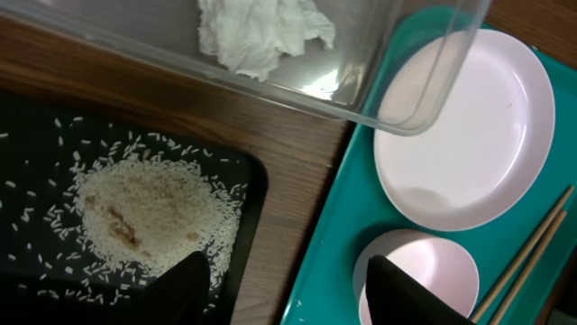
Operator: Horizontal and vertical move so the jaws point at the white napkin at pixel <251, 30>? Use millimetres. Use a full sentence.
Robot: The alignment correction needed for the white napkin at pixel <251, 30> in the end effector's frame is 26 mm left and 66 mm up.
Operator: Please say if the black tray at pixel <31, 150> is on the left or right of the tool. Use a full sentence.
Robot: From the hand's current position, the black tray at pixel <31, 150> is to the left.
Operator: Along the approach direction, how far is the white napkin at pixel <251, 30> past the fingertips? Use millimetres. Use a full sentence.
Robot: The fingertips would draw even with the white napkin at pixel <251, 30> after a forward move of 151 mm.
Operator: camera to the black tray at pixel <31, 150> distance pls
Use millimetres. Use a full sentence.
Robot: Measured from the camera, the black tray at pixel <31, 150> is 225 mm away.
